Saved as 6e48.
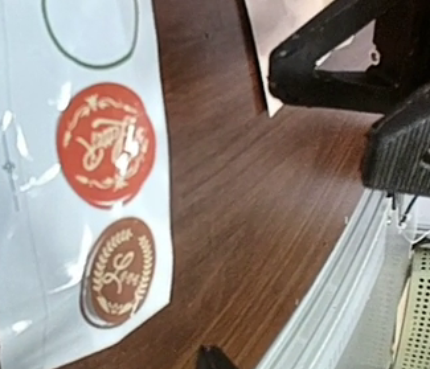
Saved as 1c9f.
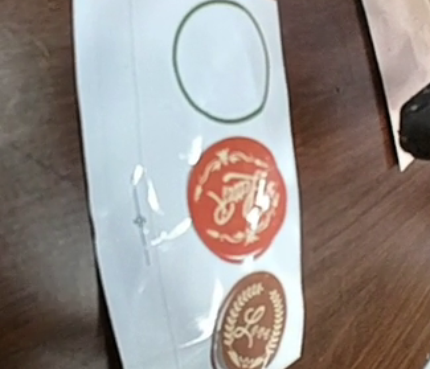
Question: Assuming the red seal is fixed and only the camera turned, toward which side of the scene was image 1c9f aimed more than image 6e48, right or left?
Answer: Left.

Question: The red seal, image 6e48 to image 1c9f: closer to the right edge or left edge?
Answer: Right edge.

